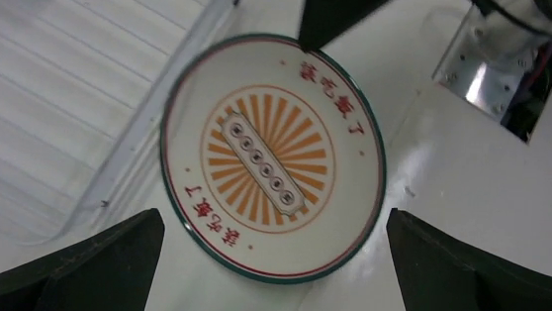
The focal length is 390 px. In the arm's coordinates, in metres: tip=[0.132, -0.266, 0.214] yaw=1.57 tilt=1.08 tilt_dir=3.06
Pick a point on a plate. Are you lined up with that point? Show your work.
Plate: at (272, 148)
Going straight down, the gripper lands at: (245, 236)
Offset right in the picture ≈ 0.017 m
Offset up in the picture ≈ 0.067 m
Picture right, in the arm's axes = (cos(yaw), sin(yaw)) = (cos(1.57), sin(1.57)) = (0.001, 1.000)
Picture up, in the arm's axes = (-sin(yaw), cos(yaw)) = (-1.000, 0.001)
Move = offset right * picture right + offset up * picture up = 0.017 * (0.001, 1.000) + 0.067 * (-1.000, 0.001) = (-0.067, 0.017) m
New position = tip + move = (0.132, -0.266) + (-0.067, 0.017) = (0.065, -0.249) m
Length of the move = sqrt((-0.067)^2 + 0.017^2) = 0.069 m
Lined up (within 0.02 m)? 0.069 >= 0.02, so no
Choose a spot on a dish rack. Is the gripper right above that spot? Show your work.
Dish rack: at (83, 14)
Going straight down, the gripper lands at: (245, 236)
Offset right in the picture ≈ -0.157 m
Offset up in the picture ≈ 0.206 m
Picture right, in the arm's axes = (cos(yaw), sin(yaw)) = (cos(1.57), sin(1.57)) = (0.001, 1.000)
Picture up, in the arm's axes = (-sin(yaw), cos(yaw)) = (-1.000, 0.001)
Move = offset right * picture right + offset up * picture up = -0.157 * (0.001, 1.000) + 0.206 * (-1.000, 0.001) = (-0.206, -0.157) m
New position = tip + move = (0.132, -0.266) + (-0.206, -0.157) = (-0.074, -0.423) m
Length of the move = sqrt((-0.206)^2 + (-0.157)^2) = 0.259 m
Lined up (within 0.02 m)? 0.259 >= 0.02, so no
